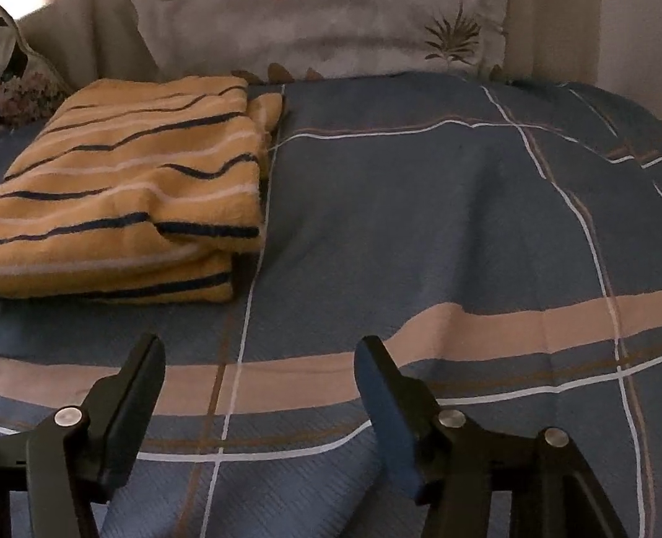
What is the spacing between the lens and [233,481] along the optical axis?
0.483 feet

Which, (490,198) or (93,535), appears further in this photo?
(490,198)

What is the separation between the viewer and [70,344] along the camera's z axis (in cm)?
18.6

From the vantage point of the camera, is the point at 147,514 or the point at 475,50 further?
the point at 475,50

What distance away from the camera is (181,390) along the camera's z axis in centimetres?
17.6

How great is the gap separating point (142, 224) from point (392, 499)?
0.588 feet

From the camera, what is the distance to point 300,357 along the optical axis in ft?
0.624

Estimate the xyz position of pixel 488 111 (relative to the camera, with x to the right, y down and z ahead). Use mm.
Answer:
(169, -155, 345)

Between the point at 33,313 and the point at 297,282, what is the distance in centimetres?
18.1

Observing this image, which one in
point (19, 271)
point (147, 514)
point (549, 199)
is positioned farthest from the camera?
point (549, 199)

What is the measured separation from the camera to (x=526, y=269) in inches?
8.70

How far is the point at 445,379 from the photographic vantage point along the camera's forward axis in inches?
6.98

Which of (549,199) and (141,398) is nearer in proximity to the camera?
(141,398)

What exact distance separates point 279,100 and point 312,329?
22.4 centimetres

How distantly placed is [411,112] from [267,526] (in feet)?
1.144

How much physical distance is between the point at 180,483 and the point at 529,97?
487 millimetres

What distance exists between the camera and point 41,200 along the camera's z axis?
190 mm

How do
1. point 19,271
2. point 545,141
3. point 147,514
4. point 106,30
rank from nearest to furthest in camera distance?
1. point 147,514
2. point 19,271
3. point 545,141
4. point 106,30

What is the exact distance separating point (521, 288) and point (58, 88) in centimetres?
58.6

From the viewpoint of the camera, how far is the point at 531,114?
0.346 m

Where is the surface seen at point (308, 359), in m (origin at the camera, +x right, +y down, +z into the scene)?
(-0.011, 0.046, 0.189)

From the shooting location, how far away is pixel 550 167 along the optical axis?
287mm

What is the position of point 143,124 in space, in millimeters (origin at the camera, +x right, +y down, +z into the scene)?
(-138, -108, 244)
